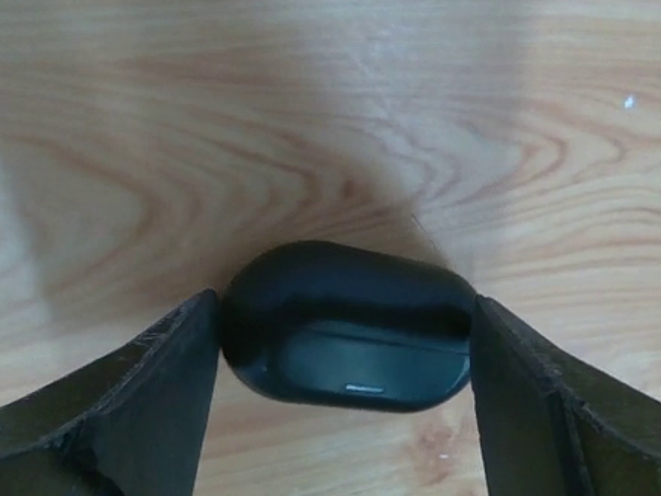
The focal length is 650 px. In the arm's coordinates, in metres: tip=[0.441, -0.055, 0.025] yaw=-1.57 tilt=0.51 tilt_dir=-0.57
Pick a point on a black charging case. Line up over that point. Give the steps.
Black charging case: pixel (344, 320)
Where the gripper would land: (342, 308)
Offset right in the image: about -0.001 m
Offset up in the image: about 0.002 m
Image right, in the arm's axes = (cos(yaw), sin(yaw)) = (cos(-1.57), sin(-1.57)) = (0.001, -1.000)
Image up, in the arm's axes = (-sin(yaw), cos(yaw)) = (1.000, 0.001)
Move = offset right * image right + offset up * image up = -0.001 * (0.001, -1.000) + 0.002 * (1.000, 0.001) = (0.002, 0.001) m
Target = tip + move = (0.441, -0.055) + (0.002, 0.001) = (0.443, -0.054) m
Distance to move = sqrt(0.002^2 + 0.001^2) = 0.002 m
Lined up already (within 0.02 m)? 0.002 < 0.02, so yes
